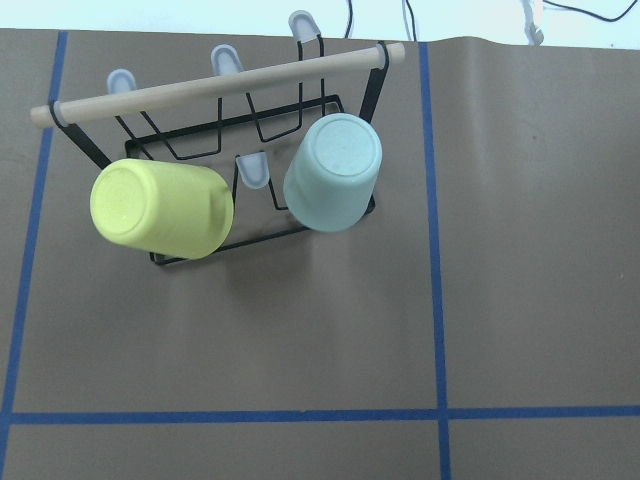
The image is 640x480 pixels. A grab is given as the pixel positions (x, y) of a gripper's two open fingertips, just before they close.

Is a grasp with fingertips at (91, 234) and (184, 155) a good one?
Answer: Yes

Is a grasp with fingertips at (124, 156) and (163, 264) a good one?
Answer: Yes

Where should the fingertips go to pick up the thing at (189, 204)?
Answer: [[151, 153], [167, 260]]

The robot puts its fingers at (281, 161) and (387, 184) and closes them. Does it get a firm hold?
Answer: Yes

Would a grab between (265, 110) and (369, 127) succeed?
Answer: No

